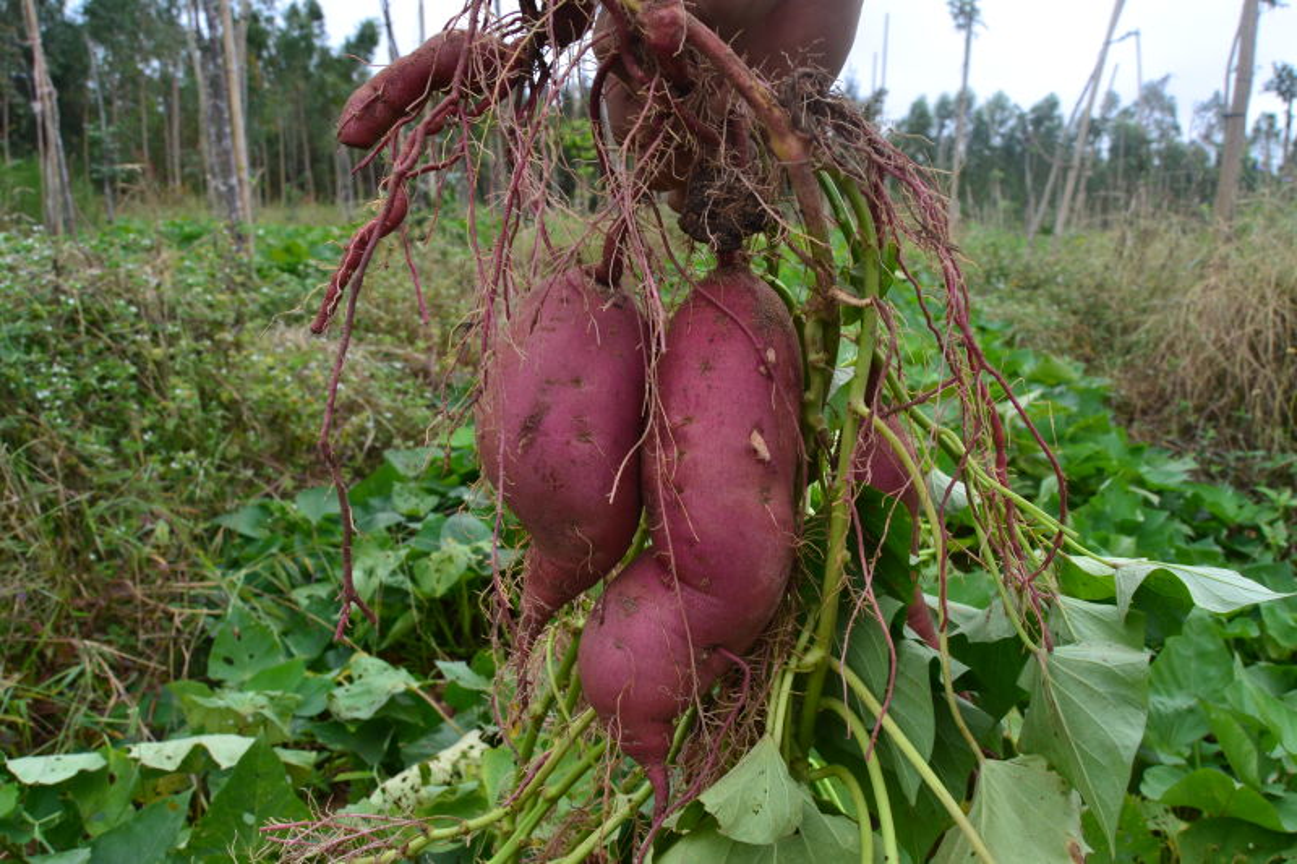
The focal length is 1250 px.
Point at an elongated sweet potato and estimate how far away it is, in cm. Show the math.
Position in the image: (706, 514)
Edge pixels: (657, 801), (759, 281)
Size in the image = √((759 − 657)² + (801 − 281)²) = 530 px
True size ≈ 22.5 cm
Depth = focal length × true size ÷ size in the image = 1250 × 22.5 ÷ 530 = 53.1 cm
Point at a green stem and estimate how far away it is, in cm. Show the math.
Position in the image: (842, 495)
Edge pixels: (808, 748), (866, 213)
Size in the image = √((866 − 808)² + (748 − 213)²) = 538 px
True size ≈ 22.8 cm
Depth = focal length × true size ÷ size in the image = 1250 × 22.8 ÷ 538 = 53.0 cm
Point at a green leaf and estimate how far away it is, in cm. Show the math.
Position in the image: (1090, 720)
Edge pixels: (1082, 644), (1109, 845)
Size in the image = √((1109 − 1082)² + (845 − 644)²) = 203 px
True size ≈ 8.7 cm
Depth = focal length × true size ÷ size in the image = 1250 × 8.7 ÷ 203 = 53.6 cm
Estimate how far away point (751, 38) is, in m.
0.549
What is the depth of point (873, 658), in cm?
54.6
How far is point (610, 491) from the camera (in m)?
0.534
